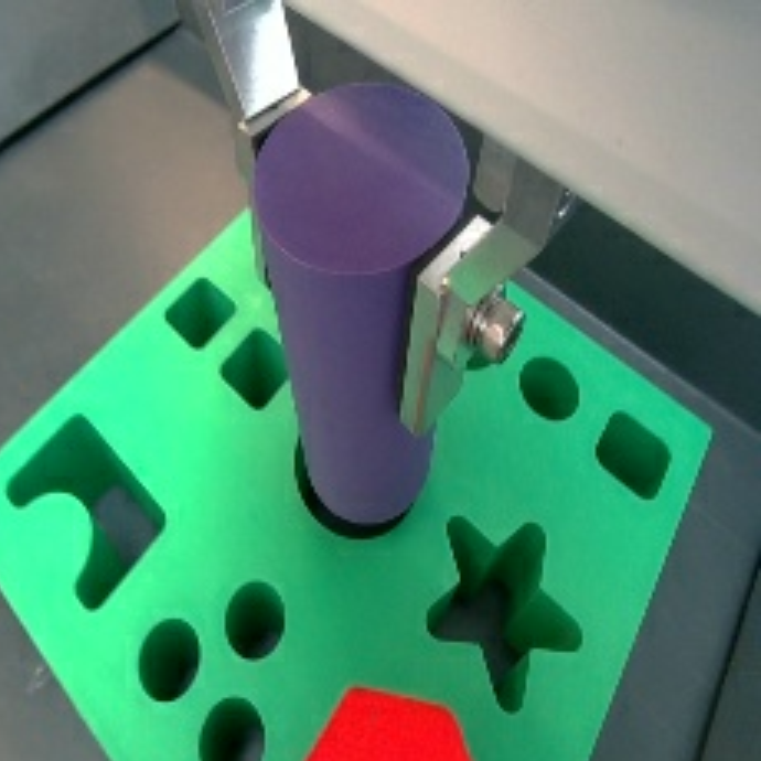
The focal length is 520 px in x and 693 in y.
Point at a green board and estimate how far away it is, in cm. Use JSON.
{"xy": [206, 517], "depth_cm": 20.5}
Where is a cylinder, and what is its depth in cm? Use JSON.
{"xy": [355, 183], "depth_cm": 12.0}
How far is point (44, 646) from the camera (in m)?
0.184
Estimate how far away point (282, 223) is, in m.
0.117
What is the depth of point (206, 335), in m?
0.280
